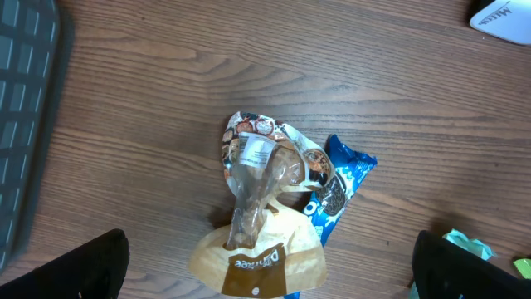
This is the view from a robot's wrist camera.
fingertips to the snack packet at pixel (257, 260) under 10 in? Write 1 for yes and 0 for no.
1
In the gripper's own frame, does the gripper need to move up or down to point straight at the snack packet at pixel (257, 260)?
down
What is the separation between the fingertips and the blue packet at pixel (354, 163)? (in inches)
approx 8.9 in
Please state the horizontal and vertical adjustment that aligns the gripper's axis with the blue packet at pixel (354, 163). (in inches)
right: 3.8 in, down: 2.8 in
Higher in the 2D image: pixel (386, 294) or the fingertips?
the fingertips
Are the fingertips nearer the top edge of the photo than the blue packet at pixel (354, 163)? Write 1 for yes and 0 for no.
0
